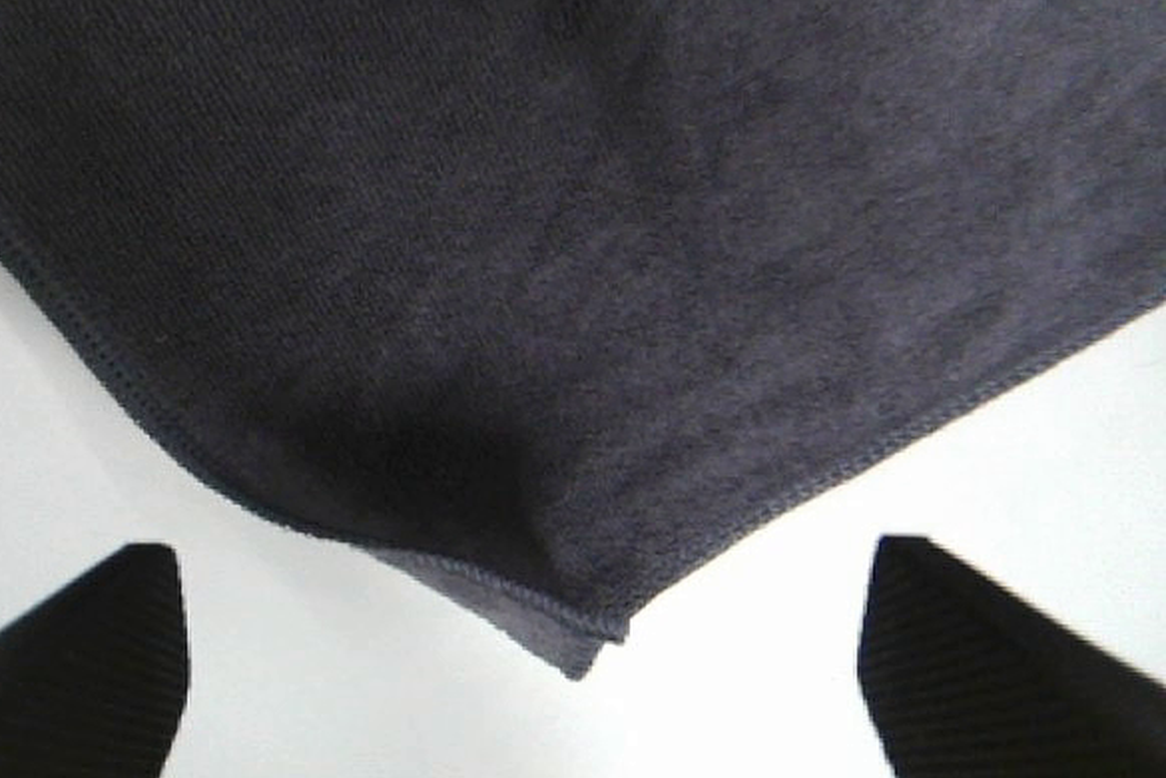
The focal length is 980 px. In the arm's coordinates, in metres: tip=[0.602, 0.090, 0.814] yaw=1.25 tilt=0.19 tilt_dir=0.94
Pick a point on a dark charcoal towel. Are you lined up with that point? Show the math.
Dark charcoal towel: at (521, 254)
Spot straight below the gripper: (448, 353)
Offset right in the image ≈ 0.015 m
Offset up in the image ≈ 0.020 m
Image right, in the arm's axes = (cos(yaw), sin(yaw)) = (cos(1.25), sin(1.25)) = (0.315, 0.949)
Image up, in the arm's axes = (-sin(yaw), cos(yaw)) = (-0.949, 0.315)
Move = offset right × image right + offset up × image up = 0.015 × (0.315, 0.949) + 0.020 × (-0.949, 0.315) = (-0.014, 0.021) m
New position = tip + move = (0.602, 0.090) + (-0.014, 0.021) = (0.588, 0.111) m
Length of the move = √((-0.014)² + 0.021²) = 0.025 m
Lined up (within 0.02 m)? 0.025 ≥ 0.02, so no
